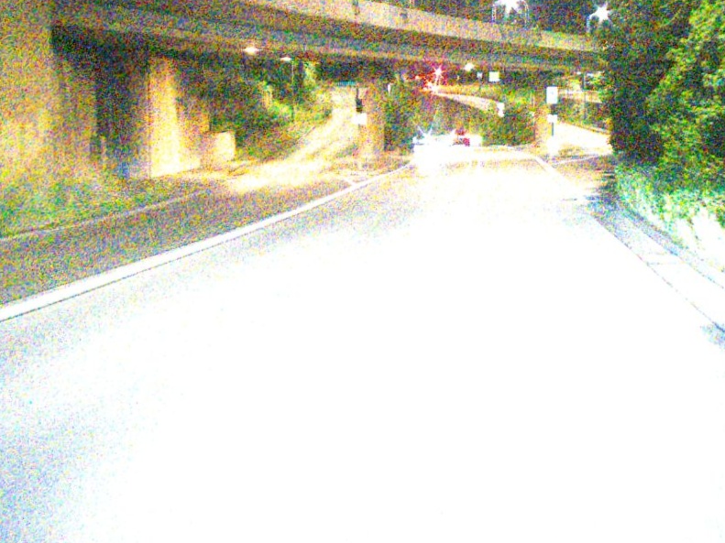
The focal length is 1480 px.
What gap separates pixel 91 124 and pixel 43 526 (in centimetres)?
4715

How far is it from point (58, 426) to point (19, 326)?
16.1 ft

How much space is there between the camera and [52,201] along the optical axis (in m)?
29.2

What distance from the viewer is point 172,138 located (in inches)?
2417

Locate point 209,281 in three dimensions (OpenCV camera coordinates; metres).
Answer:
(-1.73, 0.10, 17.43)

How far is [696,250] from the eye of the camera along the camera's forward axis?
788 inches

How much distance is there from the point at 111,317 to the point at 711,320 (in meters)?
5.47

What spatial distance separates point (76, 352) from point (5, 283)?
6360 millimetres

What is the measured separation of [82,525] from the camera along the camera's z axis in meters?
6.38

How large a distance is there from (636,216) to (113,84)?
101ft

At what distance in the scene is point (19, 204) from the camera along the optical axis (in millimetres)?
26196

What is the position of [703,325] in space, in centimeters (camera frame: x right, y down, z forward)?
(302, 47, 1297)

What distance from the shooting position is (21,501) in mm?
6816

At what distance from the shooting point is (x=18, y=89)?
3270cm

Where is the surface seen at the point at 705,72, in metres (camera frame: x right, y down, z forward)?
(5.35, -2.95, 22.61)

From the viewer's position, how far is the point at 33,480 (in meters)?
7.20

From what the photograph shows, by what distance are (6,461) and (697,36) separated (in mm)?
16539

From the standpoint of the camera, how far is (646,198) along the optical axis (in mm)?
30047
